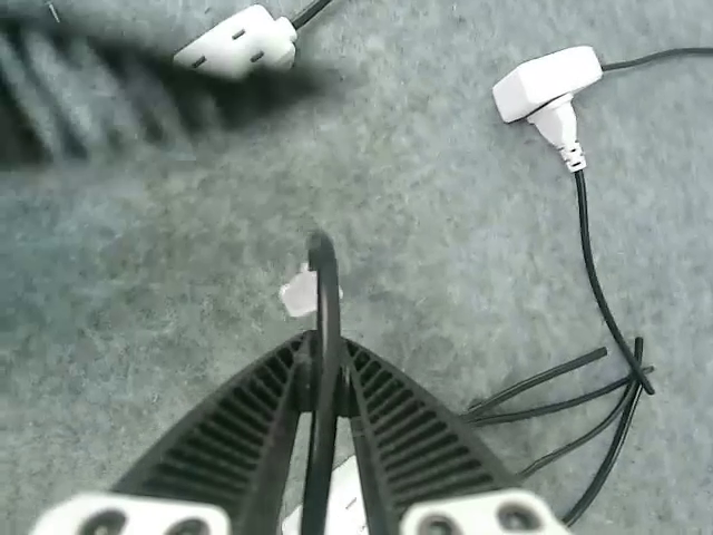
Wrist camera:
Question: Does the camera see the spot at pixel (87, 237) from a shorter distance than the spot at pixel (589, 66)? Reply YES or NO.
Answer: YES.

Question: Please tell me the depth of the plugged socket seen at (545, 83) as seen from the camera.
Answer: Around 24.6 centimetres.

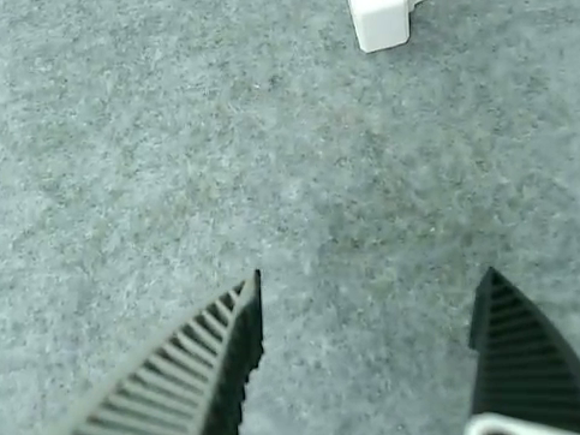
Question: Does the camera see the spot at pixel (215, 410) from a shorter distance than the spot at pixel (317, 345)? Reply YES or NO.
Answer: YES.

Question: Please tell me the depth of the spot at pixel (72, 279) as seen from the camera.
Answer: Around 22.5 centimetres.

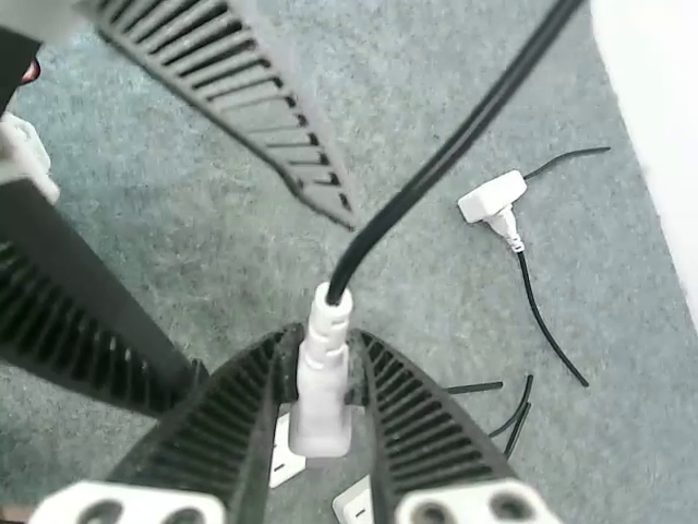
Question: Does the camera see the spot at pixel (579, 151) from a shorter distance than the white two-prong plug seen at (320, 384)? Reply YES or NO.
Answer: NO.

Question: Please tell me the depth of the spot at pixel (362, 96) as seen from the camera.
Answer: Around 36.6 centimetres.

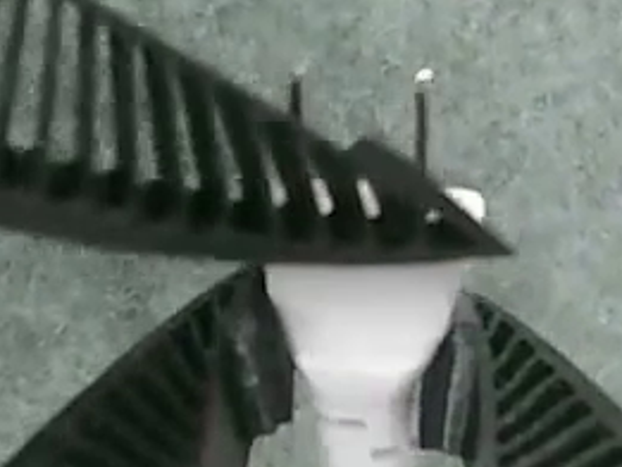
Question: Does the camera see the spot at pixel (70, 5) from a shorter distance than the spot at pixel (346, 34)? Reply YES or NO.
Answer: YES.

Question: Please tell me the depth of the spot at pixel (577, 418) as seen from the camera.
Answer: Around 10.2 centimetres.

